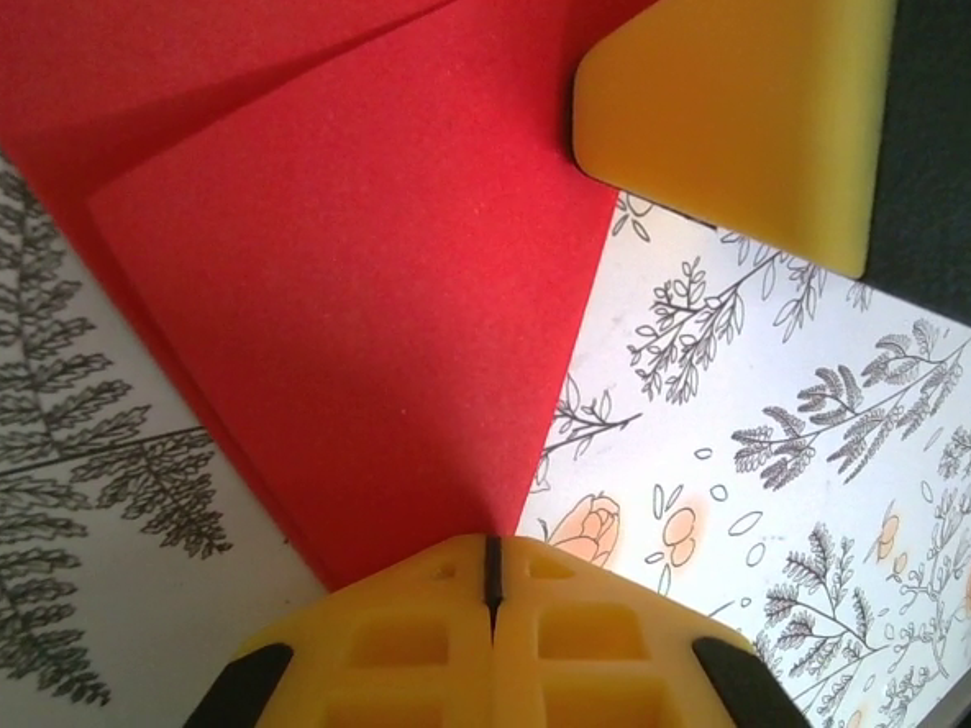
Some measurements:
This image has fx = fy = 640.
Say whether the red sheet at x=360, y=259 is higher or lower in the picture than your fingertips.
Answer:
higher
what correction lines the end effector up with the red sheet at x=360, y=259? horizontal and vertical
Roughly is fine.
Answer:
2 cm left / 5 cm up
